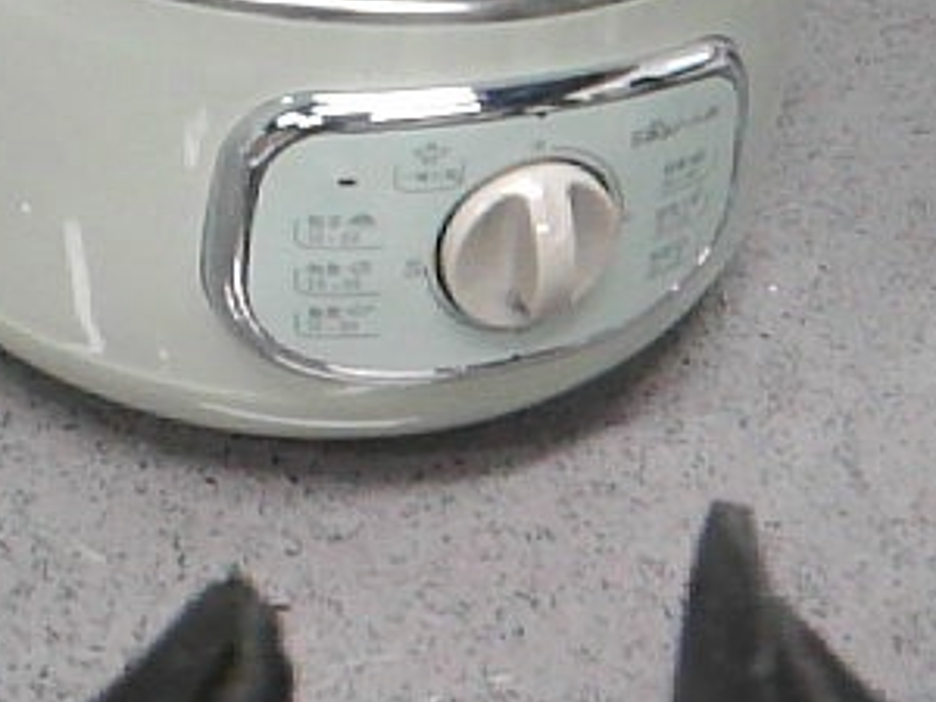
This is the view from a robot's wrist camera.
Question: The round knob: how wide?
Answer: Approximately 0.039 meters.

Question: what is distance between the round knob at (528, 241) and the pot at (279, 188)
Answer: Around 0.051 meters, point to point.

